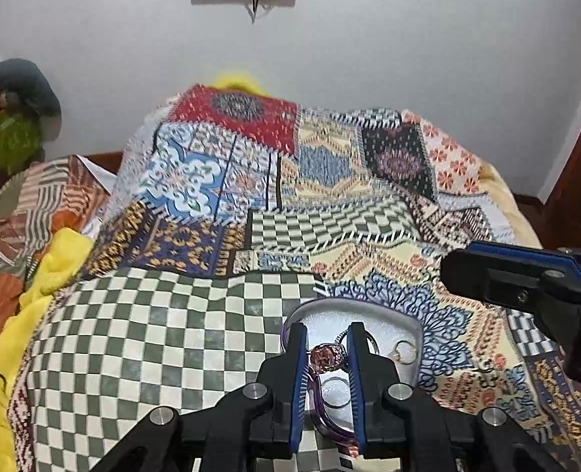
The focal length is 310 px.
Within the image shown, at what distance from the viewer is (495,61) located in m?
1.105

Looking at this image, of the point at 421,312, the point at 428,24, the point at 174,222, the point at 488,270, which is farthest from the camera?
the point at 428,24

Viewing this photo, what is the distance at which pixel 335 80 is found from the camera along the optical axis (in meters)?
1.217

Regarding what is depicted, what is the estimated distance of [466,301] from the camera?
0.237 m

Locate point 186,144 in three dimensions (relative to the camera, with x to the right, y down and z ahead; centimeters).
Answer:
(-16.2, -14.1, 44.3)

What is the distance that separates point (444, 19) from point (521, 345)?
1.415 meters

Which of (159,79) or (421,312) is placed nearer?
(421,312)

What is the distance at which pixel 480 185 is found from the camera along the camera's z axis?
22.31 inches

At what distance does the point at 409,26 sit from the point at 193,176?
1.209 meters

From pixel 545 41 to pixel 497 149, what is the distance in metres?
0.765

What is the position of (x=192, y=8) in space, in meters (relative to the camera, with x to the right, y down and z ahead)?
(-0.426, -0.910, 0.940)

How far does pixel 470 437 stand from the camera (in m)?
0.055

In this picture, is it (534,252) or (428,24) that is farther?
(428,24)

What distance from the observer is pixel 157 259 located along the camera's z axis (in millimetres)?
266

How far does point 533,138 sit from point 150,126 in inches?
79.16

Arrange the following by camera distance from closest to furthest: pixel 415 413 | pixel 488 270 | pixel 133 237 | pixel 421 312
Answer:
pixel 415 413
pixel 488 270
pixel 421 312
pixel 133 237

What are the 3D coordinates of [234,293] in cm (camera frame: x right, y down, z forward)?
(-4.5, 4.5, 23.7)

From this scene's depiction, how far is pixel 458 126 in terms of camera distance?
1377mm

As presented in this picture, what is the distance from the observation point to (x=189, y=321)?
21.1cm

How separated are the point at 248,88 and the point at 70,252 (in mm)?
1070

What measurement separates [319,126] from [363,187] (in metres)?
0.214

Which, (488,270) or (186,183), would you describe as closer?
(488,270)

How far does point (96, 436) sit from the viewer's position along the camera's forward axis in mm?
140
